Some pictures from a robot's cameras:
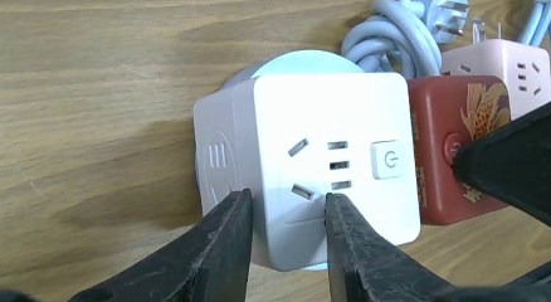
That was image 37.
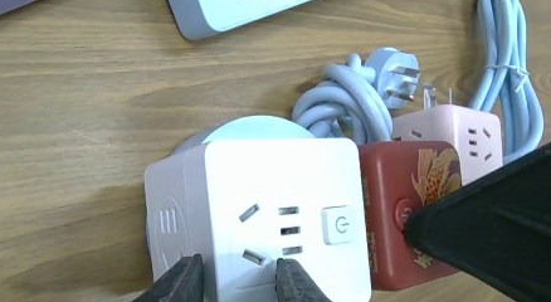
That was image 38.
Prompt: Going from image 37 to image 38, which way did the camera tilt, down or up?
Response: Up

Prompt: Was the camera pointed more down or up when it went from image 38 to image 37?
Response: Down

